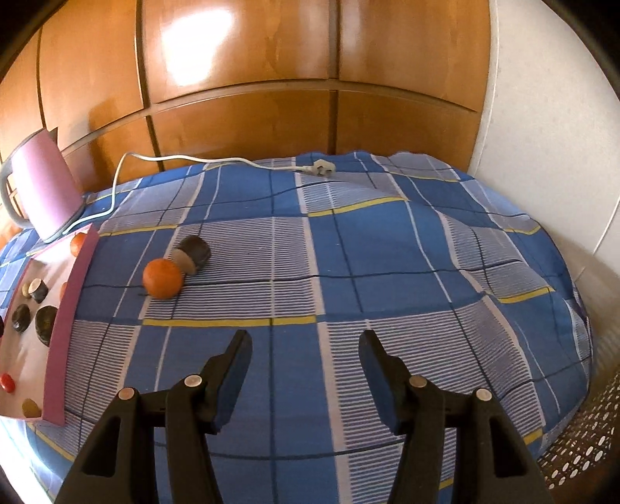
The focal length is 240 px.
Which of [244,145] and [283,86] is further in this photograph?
[244,145]

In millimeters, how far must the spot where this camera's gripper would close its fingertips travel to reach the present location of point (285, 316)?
68

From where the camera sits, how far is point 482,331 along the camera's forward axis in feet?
0.557

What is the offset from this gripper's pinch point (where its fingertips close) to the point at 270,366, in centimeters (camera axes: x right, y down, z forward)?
(-2.6, 3.3, 3.4)

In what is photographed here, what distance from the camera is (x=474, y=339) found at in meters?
0.170

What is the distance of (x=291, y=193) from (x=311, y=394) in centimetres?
25.5

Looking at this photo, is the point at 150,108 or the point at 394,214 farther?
the point at 150,108

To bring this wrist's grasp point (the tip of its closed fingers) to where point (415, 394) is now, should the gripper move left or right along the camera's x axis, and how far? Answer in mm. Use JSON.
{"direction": "right", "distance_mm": 36}

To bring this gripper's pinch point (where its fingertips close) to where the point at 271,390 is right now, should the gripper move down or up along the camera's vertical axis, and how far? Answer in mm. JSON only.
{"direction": "down", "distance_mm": 46}

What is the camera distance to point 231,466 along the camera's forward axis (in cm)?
10.6

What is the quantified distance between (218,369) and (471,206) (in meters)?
0.441

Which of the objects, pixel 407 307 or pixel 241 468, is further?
pixel 407 307

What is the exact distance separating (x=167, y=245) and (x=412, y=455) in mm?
306

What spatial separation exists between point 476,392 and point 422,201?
34.0 centimetres

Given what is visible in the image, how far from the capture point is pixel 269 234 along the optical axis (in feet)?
0.899

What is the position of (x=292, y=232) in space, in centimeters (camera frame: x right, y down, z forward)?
(-1.5, -4.5, 27.6)

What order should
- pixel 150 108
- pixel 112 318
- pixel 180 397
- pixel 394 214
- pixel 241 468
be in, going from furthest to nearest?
pixel 150 108, pixel 394 214, pixel 112 318, pixel 241 468, pixel 180 397

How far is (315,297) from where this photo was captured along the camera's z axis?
209 millimetres

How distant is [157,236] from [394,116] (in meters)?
0.496

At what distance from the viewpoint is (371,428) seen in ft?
0.411

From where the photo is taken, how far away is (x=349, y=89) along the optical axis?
36.4 cm

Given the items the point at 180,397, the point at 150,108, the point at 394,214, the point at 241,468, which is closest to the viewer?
the point at 180,397

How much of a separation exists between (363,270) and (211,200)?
246 millimetres

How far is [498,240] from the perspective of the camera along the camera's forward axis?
0.897 feet

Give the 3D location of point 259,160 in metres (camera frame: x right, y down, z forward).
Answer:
(-0.091, -0.218, 0.432)

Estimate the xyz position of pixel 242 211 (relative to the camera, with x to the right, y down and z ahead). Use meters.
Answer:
(-0.084, -0.080, 0.308)

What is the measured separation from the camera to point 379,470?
4.02 inches
